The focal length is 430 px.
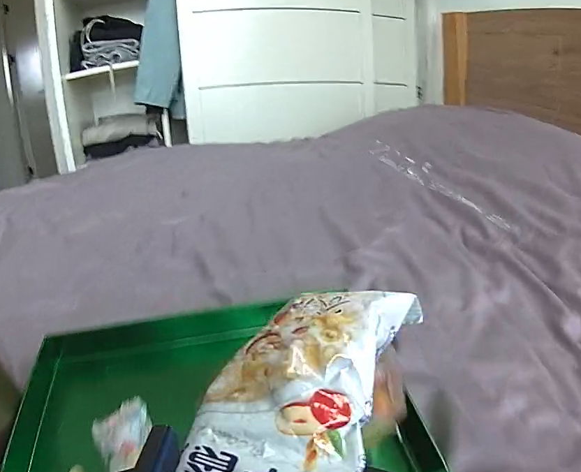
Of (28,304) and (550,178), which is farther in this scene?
(550,178)

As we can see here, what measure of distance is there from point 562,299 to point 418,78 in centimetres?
148.1

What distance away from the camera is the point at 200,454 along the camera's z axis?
0.081 metres

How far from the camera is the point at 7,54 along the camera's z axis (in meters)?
2.584

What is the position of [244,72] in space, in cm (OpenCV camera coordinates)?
(-14.9, -58.8, 145.8)

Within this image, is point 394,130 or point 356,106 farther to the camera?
point 356,106

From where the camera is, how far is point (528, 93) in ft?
3.445

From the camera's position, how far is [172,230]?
0.596 meters

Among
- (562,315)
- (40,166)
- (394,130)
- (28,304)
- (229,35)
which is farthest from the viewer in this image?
(40,166)

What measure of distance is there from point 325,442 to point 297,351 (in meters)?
0.024

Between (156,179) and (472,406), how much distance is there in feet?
2.506

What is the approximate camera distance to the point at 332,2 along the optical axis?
4.735 ft

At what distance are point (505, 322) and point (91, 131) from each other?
1583 mm

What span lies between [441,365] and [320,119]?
4.539 ft

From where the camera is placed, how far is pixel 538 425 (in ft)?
0.847

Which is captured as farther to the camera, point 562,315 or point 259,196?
point 259,196

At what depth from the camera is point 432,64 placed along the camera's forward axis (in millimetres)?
1570

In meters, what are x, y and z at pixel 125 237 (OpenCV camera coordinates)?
(-0.235, -0.004, 0.588)

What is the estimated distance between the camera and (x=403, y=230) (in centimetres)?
55.9

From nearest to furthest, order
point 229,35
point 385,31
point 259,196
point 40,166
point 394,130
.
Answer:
1. point 259,196
2. point 394,130
3. point 229,35
4. point 385,31
5. point 40,166

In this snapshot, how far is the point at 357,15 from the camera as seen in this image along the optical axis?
4.861 feet

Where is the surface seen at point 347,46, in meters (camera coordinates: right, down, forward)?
(0.224, -0.728, 1.519)

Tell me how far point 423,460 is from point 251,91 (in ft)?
4.702
